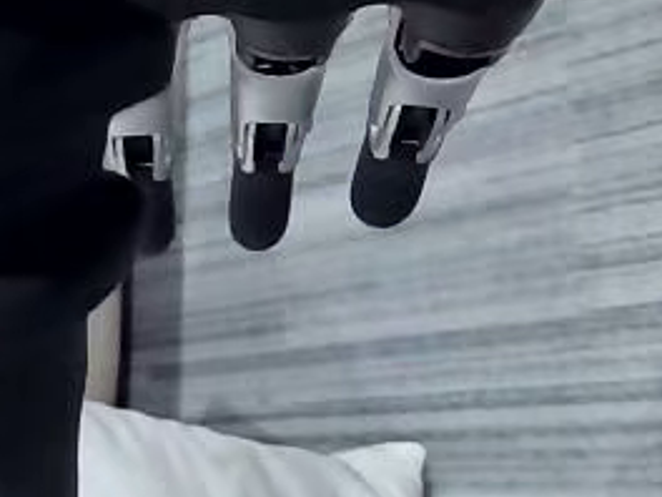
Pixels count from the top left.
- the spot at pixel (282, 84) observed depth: 15.6 cm.
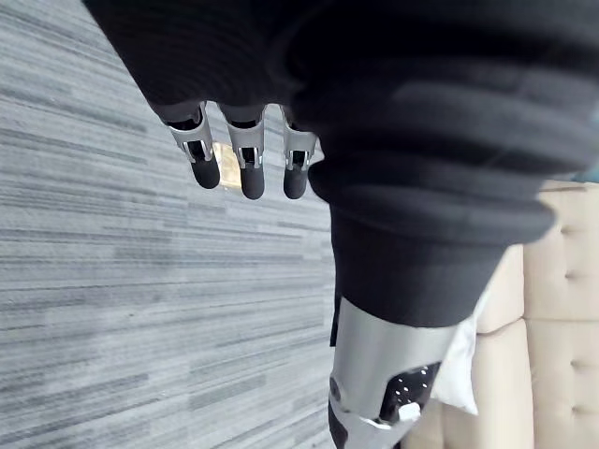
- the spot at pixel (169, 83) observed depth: 8.4 cm.
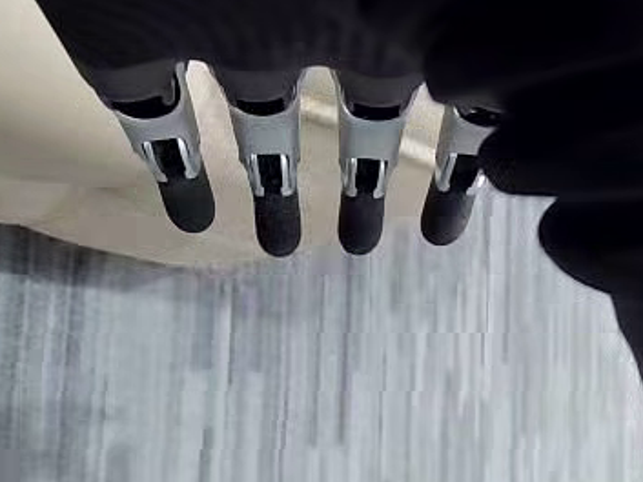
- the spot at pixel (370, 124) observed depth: 13.9 cm.
